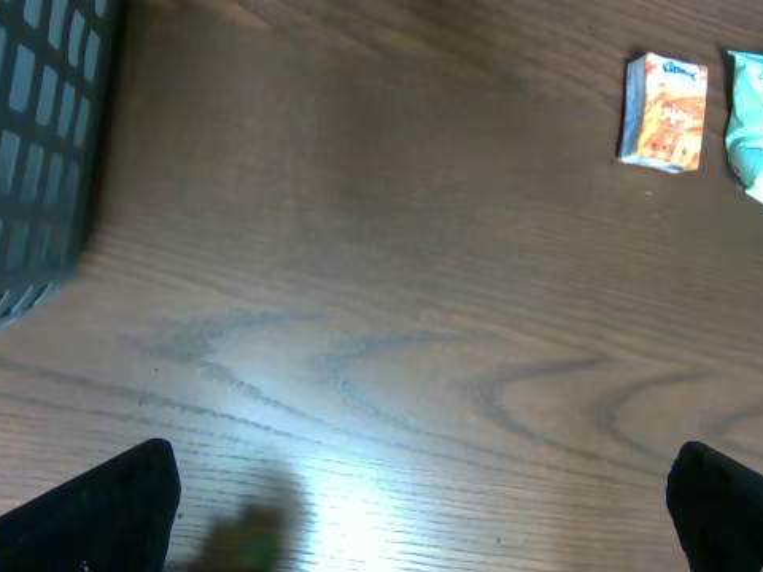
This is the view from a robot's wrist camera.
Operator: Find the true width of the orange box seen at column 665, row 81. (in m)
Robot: About 0.052 m
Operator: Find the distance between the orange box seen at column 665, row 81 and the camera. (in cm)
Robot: About 35.1 cm
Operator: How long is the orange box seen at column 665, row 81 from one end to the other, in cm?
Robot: About 7.4 cm
